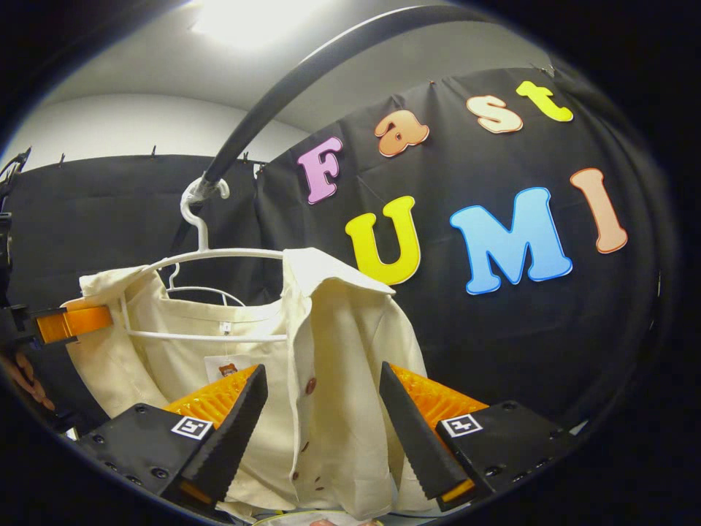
- depth to the point at x=366, y=241: 85.8 centimetres
- depth order the point at x=431, y=196 vs the point at x=362, y=145 - farther: the point at x=362, y=145
- farther from lens, the point at x=368, y=322 or the point at x=209, y=142: the point at x=209, y=142
- 3D distance between the point at x=366, y=241 and the point at x=209, y=142: 215.7 centimetres
- larger camera distance the point at x=272, y=137 or the point at x=280, y=418: the point at x=272, y=137
